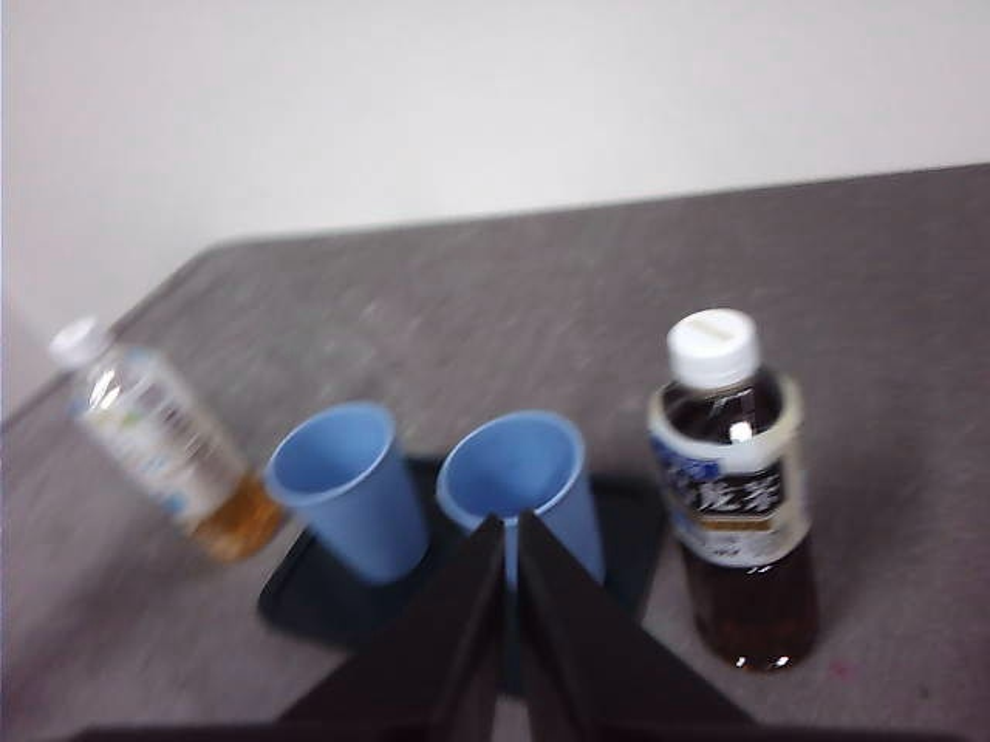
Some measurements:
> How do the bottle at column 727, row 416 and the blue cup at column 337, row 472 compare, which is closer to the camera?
The bottle.
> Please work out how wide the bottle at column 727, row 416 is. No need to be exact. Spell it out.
Six centimetres.
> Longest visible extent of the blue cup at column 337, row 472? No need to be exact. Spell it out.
Twelve centimetres.
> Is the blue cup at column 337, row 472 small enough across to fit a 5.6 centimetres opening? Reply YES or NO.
NO.
